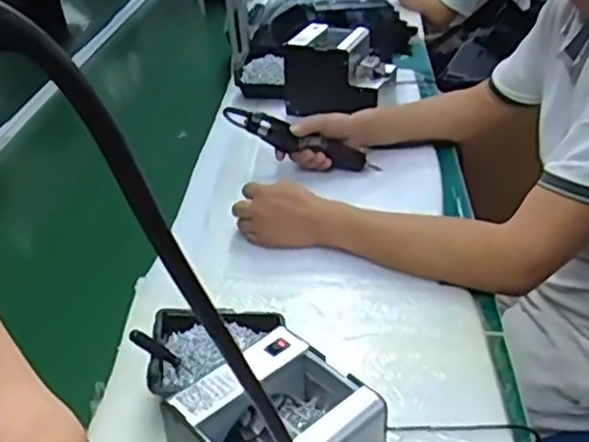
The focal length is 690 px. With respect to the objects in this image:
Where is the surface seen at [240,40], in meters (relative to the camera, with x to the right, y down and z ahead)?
(-0.129, -0.431, 1.639)

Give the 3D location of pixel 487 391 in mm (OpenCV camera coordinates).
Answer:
(198, 176, 718)

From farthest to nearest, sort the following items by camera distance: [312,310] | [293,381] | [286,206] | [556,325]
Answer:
1. [556,325]
2. [286,206]
3. [312,310]
4. [293,381]

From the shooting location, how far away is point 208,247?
926mm

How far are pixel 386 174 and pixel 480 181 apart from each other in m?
0.217

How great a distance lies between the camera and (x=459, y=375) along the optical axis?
734 millimetres

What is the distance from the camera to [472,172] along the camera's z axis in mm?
1266

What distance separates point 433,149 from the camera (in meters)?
1.201

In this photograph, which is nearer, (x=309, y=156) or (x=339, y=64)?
(x=309, y=156)

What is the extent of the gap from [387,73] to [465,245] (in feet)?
1.847

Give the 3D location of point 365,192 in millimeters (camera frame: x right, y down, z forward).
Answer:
(118, -48, 1161)

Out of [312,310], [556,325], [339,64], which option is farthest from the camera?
[339,64]

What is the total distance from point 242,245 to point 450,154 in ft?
1.397

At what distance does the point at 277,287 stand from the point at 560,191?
359 millimetres

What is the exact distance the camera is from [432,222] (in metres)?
0.887

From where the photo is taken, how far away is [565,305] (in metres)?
1.028

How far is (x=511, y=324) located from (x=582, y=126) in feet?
1.226

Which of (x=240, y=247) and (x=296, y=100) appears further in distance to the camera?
(x=296, y=100)

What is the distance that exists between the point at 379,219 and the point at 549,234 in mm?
208

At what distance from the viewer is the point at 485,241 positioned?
881mm

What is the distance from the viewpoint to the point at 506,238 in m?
0.868

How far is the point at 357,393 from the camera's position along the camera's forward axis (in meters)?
0.533

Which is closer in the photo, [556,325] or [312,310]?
[312,310]
